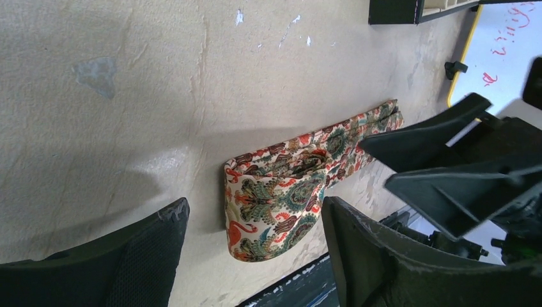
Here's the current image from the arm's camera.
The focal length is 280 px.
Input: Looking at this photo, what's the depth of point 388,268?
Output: about 7.5 cm
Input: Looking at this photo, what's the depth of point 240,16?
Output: about 16.1 cm
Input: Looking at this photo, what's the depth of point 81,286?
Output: about 6.4 cm
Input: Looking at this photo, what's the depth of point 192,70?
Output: about 14.9 cm
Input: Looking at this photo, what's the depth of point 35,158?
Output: about 10.9 cm
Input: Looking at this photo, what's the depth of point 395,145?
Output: about 25.1 cm
